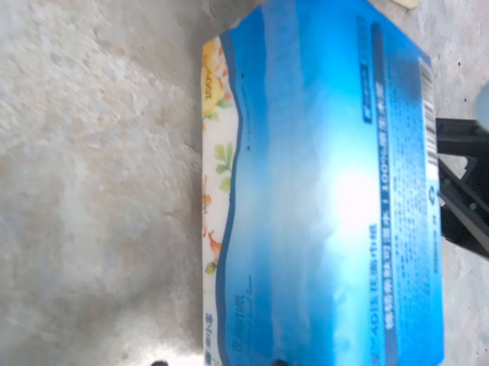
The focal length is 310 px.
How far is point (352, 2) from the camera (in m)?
0.10
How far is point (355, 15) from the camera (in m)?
0.10
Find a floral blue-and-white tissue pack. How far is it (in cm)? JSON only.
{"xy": [324, 232], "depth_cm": 9.3}
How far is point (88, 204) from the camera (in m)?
0.11
